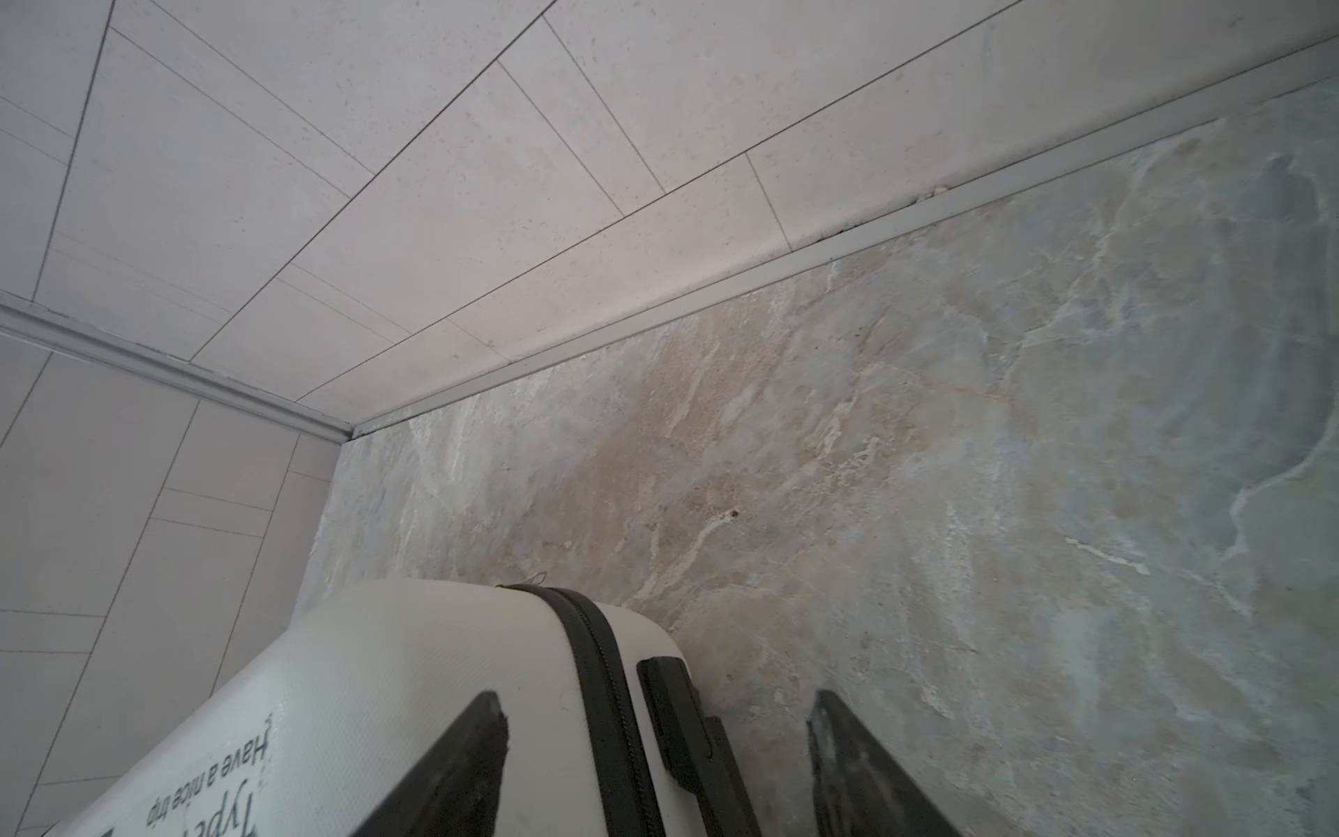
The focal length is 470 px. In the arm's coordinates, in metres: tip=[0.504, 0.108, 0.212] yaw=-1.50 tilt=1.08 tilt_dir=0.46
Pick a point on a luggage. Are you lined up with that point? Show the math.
Luggage: pixel (527, 681)
Spot straight below the gripper: (863, 715)
Offset right in the image ≈ -0.074 m
Offset up in the image ≈ 0.011 m
Image right, in the arm's axes = (cos(yaw), sin(yaw)) = (cos(-1.50), sin(-1.50)) = (0.071, -0.997)
Image up, in the arm's axes = (-sin(yaw), cos(yaw)) = (0.997, 0.071)
Move = offset right × image right + offset up × image up = -0.074 × (0.071, -0.997) + 0.011 × (0.997, 0.071) = (0.006, 0.075) m
Goal = tip + move = (0.504, 0.108) + (0.006, 0.075) = (0.510, 0.183) m
Distance to move = √(0.006² + 0.075²) = 0.075 m
Lined up (within 0.02 m)? 0.075 ≥ 0.02, so no
